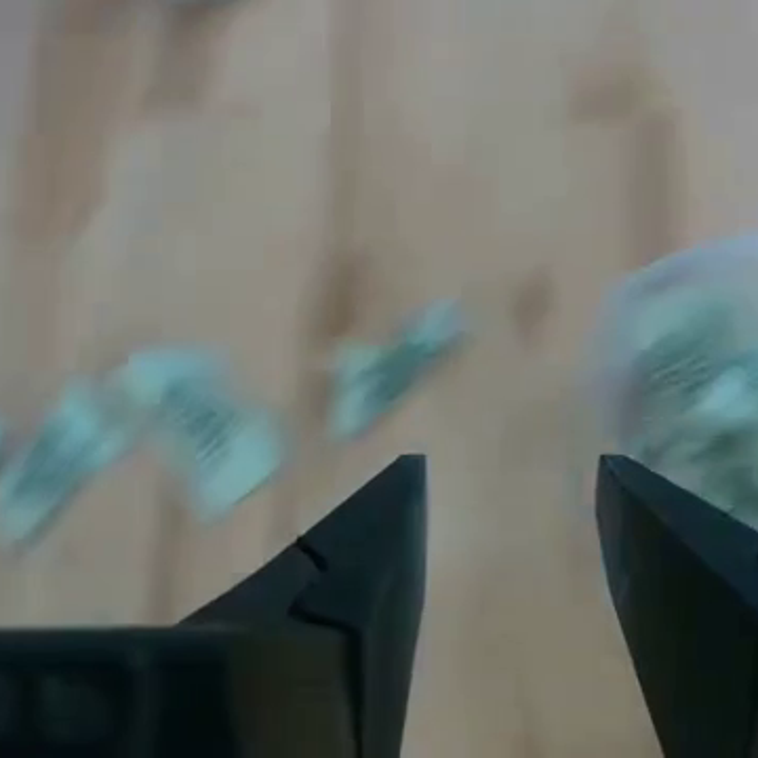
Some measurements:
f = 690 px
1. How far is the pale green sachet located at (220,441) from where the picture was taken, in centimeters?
The pale green sachet located at (220,441) sits about 22.5 centimeters away.
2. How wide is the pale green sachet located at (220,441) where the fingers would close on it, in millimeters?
Roughly 34 millimeters.
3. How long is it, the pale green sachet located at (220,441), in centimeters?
I'd guess 6.0 centimeters.
